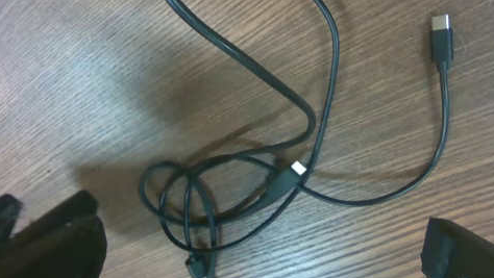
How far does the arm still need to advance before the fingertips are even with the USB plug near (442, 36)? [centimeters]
9.8 centimeters.
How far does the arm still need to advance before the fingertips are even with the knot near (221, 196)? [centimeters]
11.5 centimeters.
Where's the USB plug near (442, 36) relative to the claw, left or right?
Right.
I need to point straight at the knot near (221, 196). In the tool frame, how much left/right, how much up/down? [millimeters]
Left 34 millimeters and down 79 millimeters.
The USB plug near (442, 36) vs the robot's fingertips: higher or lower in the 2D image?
Higher.
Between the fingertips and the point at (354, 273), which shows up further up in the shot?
The fingertips.
